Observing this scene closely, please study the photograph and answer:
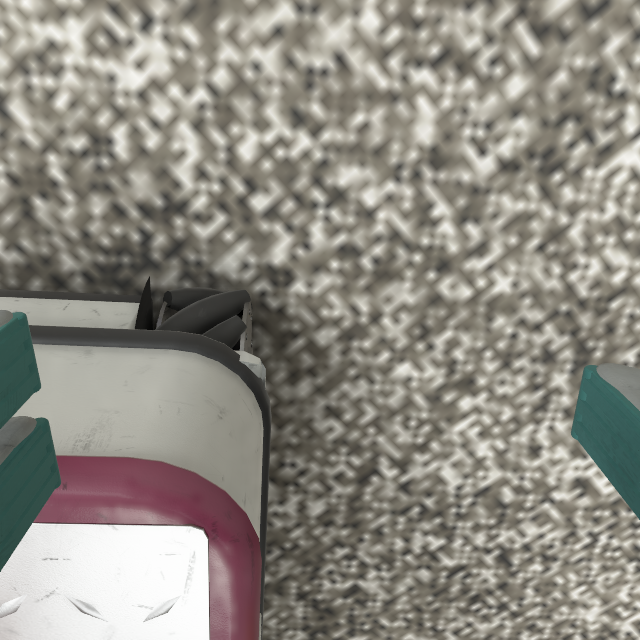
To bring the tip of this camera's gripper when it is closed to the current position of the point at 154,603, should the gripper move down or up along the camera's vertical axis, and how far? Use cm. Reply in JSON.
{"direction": "down", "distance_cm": 8.9}

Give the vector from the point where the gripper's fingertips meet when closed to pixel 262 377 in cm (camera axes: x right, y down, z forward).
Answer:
(-2.9, 1.2, 17.6)

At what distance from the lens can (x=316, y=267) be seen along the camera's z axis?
417 mm

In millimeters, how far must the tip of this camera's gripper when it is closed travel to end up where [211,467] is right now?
107

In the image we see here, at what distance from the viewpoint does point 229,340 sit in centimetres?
34.2

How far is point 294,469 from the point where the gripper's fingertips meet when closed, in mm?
380

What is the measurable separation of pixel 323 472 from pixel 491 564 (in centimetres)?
20.1

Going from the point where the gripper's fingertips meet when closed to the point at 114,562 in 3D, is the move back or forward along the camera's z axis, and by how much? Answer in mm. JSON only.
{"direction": "forward", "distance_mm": 77}

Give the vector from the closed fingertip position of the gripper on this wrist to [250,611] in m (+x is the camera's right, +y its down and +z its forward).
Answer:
(-0.026, 0.097, 0.097)

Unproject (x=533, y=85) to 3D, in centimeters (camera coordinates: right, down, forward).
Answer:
(13.7, -15.1, 37.1)

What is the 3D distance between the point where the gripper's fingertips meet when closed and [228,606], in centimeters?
13.3

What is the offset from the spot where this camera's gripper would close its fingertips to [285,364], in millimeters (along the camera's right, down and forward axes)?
(-25, 17, 319)

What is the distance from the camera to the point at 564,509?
20.81 inches

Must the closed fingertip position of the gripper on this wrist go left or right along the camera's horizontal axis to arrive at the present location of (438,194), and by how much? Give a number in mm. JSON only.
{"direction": "right", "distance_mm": 84}

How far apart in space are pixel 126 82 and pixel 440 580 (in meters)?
0.508

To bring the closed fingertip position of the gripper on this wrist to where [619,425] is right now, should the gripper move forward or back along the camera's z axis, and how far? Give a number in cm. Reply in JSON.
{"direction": "back", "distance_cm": 1.8}

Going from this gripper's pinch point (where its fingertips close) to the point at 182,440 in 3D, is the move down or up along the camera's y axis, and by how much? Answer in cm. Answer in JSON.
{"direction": "down", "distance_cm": 2.9}

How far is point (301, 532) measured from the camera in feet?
1.725

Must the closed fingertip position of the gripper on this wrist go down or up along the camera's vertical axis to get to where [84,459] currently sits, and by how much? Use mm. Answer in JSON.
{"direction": "down", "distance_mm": 31}

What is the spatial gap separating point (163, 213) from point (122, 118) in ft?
0.212
